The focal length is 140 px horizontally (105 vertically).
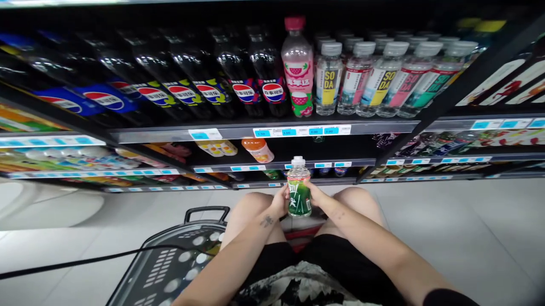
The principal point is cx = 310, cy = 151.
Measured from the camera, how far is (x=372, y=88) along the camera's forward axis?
1.046 ft

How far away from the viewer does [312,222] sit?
2.885 feet

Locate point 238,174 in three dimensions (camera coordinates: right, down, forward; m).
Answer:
(-0.461, 0.197, 0.873)

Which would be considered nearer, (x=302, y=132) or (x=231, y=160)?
(x=302, y=132)

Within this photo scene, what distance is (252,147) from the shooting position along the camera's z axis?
501mm

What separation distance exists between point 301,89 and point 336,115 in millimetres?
154

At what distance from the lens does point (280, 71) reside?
0.285 meters

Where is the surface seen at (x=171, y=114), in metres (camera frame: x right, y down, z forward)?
(-0.374, -0.134, 0.365)

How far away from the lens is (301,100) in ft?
1.117

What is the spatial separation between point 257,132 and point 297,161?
6.13 inches

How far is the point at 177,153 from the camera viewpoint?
23.67 inches

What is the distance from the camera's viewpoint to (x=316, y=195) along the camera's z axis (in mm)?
391

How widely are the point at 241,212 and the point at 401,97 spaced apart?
60.2 cm

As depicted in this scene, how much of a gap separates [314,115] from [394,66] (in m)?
0.233

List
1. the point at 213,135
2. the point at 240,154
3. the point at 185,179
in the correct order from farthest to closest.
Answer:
the point at 185,179 → the point at 240,154 → the point at 213,135

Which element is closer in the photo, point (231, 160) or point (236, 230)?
point (236, 230)

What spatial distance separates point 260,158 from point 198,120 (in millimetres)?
267

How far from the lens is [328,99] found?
35.5 cm

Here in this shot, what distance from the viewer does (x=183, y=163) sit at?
0.626 meters

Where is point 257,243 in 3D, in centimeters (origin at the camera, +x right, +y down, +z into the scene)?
(-12.7, 29.9, 32.9)

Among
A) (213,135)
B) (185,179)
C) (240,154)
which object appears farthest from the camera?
(185,179)

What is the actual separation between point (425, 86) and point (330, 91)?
0.688 ft
